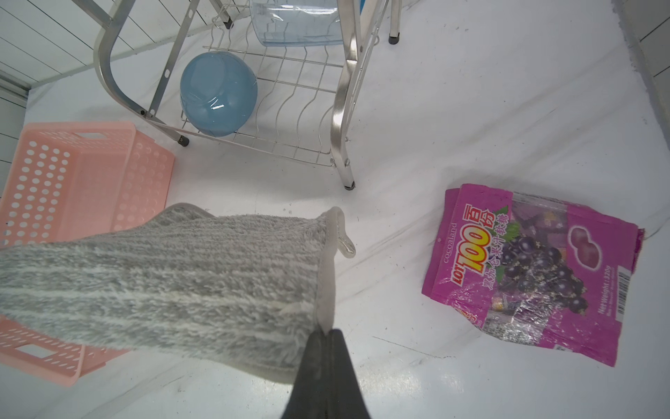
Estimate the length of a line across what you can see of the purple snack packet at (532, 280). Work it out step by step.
True size ~ 14.0 cm
Edge pixels: (519, 342), (551, 199)
Size in pixels = sqrt((551 - 519)**2 + (342 - 199)**2) = 147 px
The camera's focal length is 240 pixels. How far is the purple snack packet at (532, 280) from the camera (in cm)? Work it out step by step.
Distance = focal length * true size / size in pixels = 240 * 14.0 / 147 = 22.9 cm
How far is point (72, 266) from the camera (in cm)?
12.4
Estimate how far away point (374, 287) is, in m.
0.314
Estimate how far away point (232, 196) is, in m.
0.382
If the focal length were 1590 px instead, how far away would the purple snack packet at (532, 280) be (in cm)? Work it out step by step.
Distance = focal length * true size / size in pixels = 1590 * 14.0 / 147 = 151.4 cm
